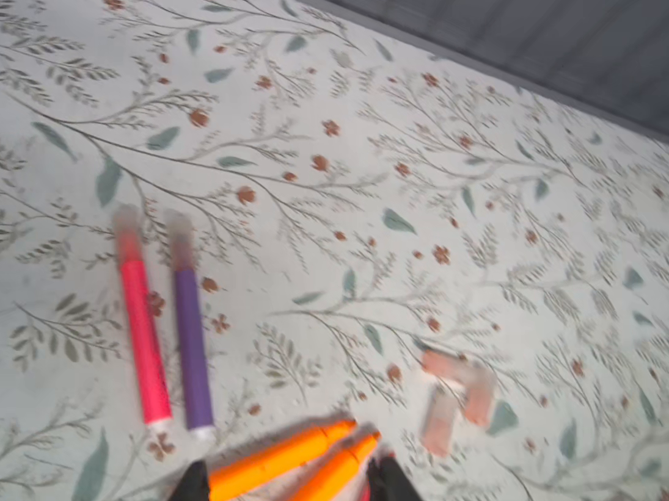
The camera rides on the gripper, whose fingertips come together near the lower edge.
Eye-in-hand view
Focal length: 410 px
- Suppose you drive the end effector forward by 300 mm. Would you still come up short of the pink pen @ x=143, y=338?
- No.
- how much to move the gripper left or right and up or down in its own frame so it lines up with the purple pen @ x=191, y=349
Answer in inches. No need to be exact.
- In the gripper's own frame, pointing the fingers straight at the purple pen @ x=191, y=349 calls for a shift of 2 in to the left and 3 in down.
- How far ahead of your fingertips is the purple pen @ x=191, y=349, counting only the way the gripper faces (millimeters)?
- About 138 mm, forward only.
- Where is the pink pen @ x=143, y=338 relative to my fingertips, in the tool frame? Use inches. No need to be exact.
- The TCP reaches the pink pen @ x=143, y=338 after a tool-frame translation of 3 in to the left, 3 in down and 5 in forward.
